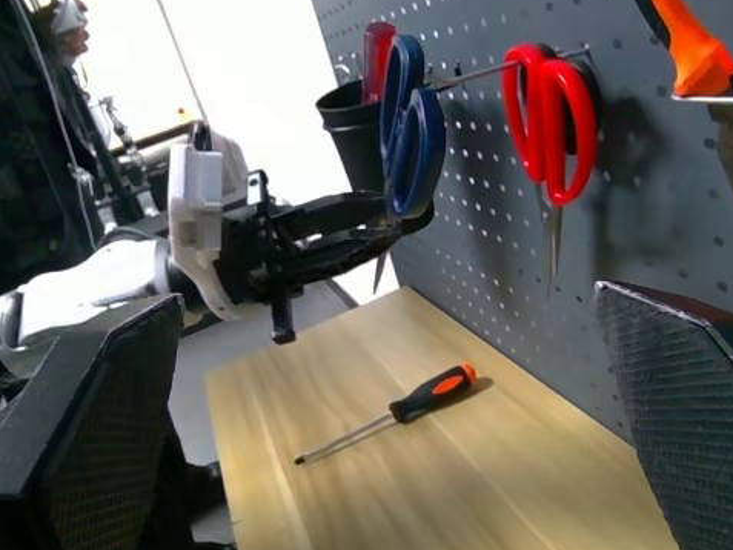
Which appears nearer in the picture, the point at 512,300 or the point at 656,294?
the point at 656,294

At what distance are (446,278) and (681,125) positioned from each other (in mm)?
392

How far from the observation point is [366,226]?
36.9 centimetres

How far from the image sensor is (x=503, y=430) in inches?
19.19

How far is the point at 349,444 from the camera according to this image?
52.9 centimetres

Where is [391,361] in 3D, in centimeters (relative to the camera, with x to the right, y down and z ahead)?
(2.5, 9.2, 64.1)

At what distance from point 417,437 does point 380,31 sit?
32.1 centimetres

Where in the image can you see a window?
[222, 11]

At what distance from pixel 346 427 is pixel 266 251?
10.33 inches

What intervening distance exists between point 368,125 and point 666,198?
0.21 metres

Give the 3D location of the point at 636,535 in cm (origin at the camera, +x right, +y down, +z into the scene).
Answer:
(16.0, 15.5, 36.5)

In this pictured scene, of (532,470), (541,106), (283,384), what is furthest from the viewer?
(283,384)

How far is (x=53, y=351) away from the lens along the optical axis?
0.07 m

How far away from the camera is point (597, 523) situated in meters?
0.38

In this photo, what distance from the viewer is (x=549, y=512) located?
0.40m

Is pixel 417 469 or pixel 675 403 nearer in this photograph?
pixel 675 403

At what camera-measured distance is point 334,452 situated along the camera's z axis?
52.5 centimetres

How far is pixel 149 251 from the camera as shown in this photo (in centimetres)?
35.5
